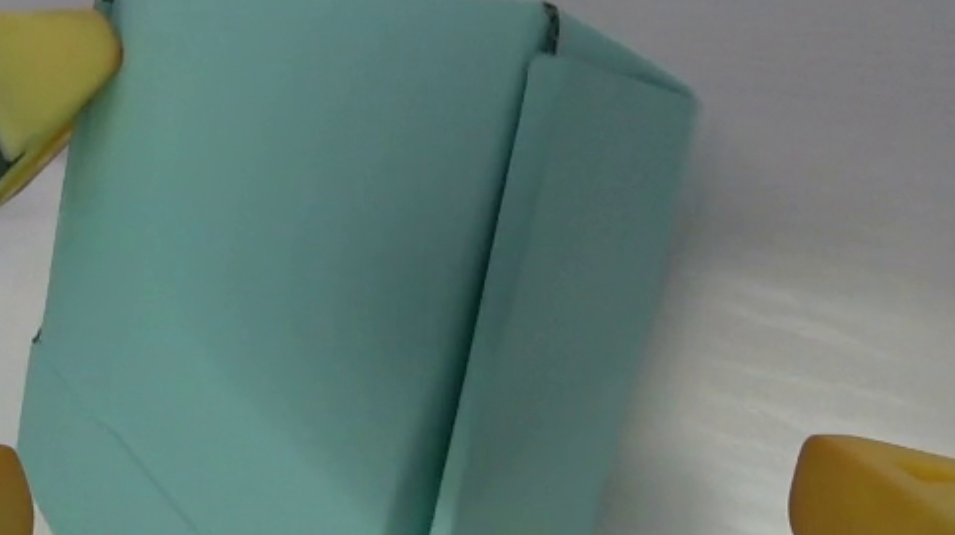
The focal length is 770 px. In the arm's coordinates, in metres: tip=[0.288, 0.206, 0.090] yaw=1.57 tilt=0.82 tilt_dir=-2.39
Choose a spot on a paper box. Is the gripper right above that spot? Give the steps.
Paper box: at (367, 217)
Spot straight below the gripper: (432, 469)
Error right in the picture ≈ -0.011 m
Error up in the picture ≈ 0.032 m
Picture right, in the arm's axes = (cos(yaw), sin(yaw)) = (cos(1.57), sin(1.57)) = (0.001, 1.000)
Picture up, in the arm's axes = (-sin(yaw), cos(yaw)) = (-1.000, 0.001)
Move = error right × picture right + error up × picture up = -0.011 × (0.001, 1.000) + 0.032 × (-1.000, 0.001) = (-0.032, -0.011) m
New position = tip + move = (0.288, 0.206) + (-0.032, -0.011) = (0.256, 0.195) m
Distance to move = √((-0.032)² + (-0.011)²) = 0.034 m
Lined up (within 0.02 m)? 0.034 ≥ 0.02, so no
